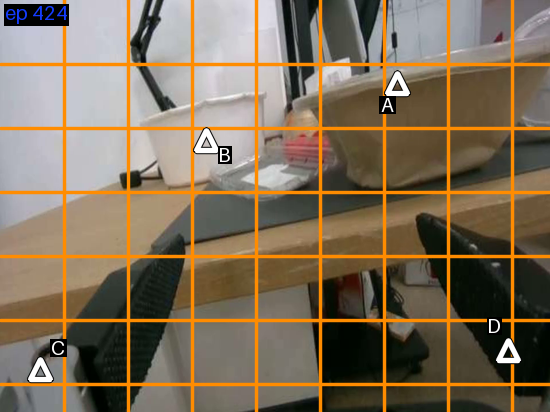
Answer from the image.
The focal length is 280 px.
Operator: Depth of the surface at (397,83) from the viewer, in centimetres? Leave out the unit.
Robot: 17.3
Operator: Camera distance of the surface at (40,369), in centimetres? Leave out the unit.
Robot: 6.3
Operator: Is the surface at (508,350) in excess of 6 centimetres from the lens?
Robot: Yes.
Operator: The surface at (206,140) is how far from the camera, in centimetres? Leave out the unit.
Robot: 44.0
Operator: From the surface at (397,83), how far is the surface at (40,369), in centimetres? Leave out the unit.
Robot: 19.0
